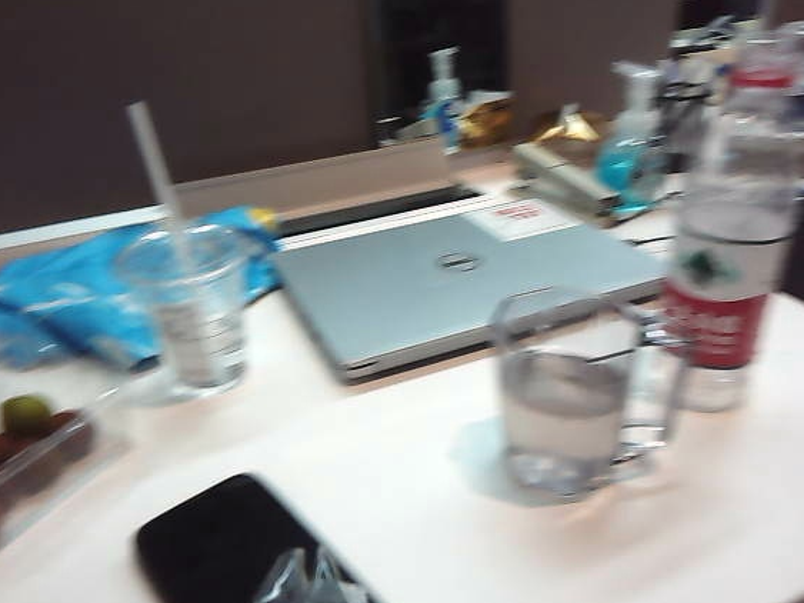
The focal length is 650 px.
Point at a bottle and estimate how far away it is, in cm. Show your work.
Location: (740, 209)
Endpoints: (684, 406), (782, 58)
Apparent size = √((782 - 684)² + (406 - 58)²) = 362 px
Physical size ≈ 22.2 cm
Depth = focal length · physical size / apparent size = 650 · 22.2 / 362 = 39.9 cm
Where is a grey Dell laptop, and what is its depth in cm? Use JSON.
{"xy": [392, 297], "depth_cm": 55.9}
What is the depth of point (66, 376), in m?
0.520
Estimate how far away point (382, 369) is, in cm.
49.0
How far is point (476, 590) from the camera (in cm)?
33.0
